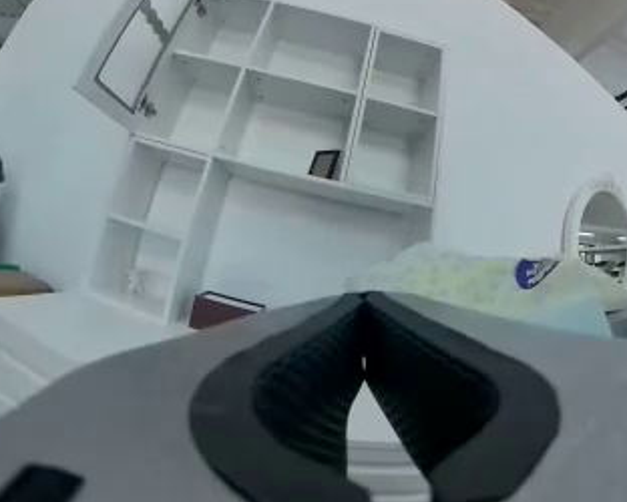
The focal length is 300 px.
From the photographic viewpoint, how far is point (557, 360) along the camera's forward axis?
5.8 cm

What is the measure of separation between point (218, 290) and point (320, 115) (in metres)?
0.754

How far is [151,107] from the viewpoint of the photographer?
0.872 m

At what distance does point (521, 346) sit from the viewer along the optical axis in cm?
6.8

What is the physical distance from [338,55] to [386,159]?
0.507 metres

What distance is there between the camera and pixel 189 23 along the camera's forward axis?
86.0 cm

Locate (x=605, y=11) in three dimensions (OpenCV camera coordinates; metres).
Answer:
(3.900, -2.838, 2.013)

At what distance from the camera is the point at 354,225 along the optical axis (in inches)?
44.41

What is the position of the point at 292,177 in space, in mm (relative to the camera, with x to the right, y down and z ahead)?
(-67, -218, 906)

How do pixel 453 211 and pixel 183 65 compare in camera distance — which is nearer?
pixel 183 65

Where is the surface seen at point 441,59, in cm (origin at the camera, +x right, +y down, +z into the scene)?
(47.1, -68.7, 89.3)

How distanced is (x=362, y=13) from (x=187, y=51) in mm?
820

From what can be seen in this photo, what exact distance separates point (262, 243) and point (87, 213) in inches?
27.75

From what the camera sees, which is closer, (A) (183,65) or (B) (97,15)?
(A) (183,65)

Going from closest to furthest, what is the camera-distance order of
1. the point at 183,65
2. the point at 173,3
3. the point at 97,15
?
the point at 173,3, the point at 183,65, the point at 97,15

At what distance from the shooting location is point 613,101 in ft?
3.870

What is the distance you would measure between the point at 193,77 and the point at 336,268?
89.7cm

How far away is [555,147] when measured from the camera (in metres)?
1.151

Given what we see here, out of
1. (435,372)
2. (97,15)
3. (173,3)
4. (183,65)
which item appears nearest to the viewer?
(435,372)

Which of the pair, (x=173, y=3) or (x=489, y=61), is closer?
(x=173, y=3)

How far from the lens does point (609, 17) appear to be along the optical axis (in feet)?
6.602

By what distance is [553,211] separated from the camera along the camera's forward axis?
115.5 cm

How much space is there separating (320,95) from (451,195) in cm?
65.2
